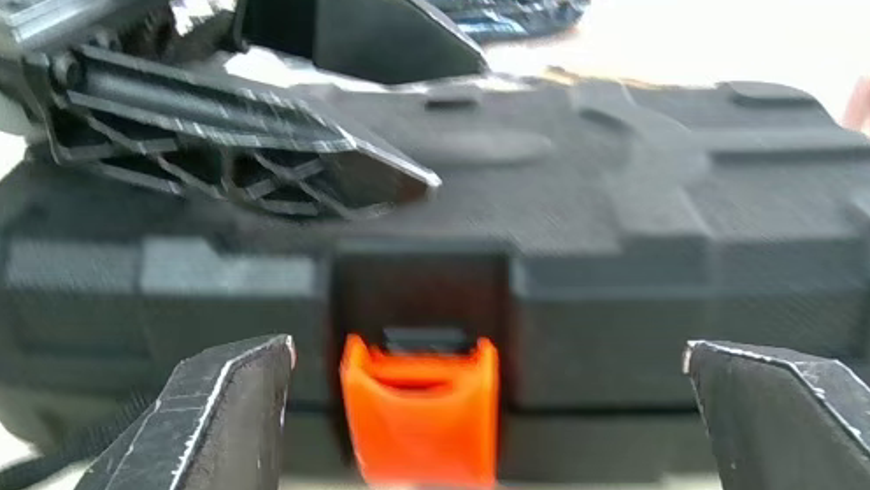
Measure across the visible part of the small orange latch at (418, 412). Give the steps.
Real size ≈ 2.8 cm
Edge pixels: (417, 484), (420, 351)
Size in the image = √((420 − 417)² + (484 − 351)²) = 133 px
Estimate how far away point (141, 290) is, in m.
0.135
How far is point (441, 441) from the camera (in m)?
0.136
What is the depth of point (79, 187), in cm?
15.9
